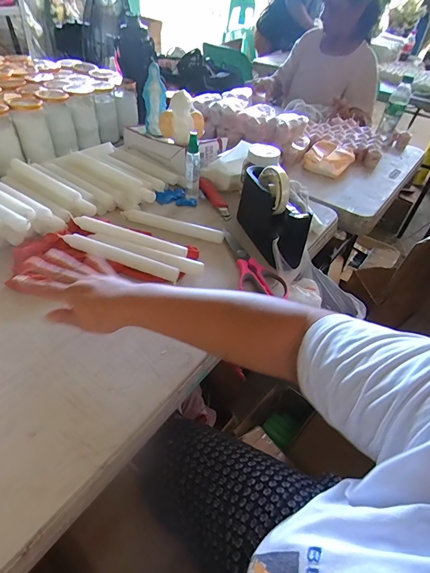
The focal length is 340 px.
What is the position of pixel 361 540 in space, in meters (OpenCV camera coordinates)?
(0.086, 0.151, 0.201)

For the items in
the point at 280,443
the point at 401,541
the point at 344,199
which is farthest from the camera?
the point at 280,443

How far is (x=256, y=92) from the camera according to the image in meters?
1.341

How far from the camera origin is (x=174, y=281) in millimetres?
529

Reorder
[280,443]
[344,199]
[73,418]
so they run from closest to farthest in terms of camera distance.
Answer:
[73,418]
[344,199]
[280,443]

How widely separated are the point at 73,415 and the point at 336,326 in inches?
11.82

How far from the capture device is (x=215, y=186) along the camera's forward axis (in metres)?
0.778

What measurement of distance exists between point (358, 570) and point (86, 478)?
266mm

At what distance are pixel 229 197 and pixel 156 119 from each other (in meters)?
0.291

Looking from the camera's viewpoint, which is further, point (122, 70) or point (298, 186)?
point (122, 70)

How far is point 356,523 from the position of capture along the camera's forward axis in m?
0.207

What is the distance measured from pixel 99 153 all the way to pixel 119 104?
237mm

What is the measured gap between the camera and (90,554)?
60.2 cm

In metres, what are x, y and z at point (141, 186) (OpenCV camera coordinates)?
(-0.148, -0.201, 0.681)

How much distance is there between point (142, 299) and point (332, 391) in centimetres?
22.8

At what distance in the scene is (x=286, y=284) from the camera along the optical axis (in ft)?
1.834

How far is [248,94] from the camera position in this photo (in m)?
1.072

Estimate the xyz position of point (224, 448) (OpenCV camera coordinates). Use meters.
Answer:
(0.014, 0.250, 0.525)

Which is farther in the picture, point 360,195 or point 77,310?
point 360,195

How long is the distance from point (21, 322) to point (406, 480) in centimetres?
45.4

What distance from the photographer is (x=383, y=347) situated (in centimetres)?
28.1

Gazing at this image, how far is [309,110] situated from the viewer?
3.949 feet
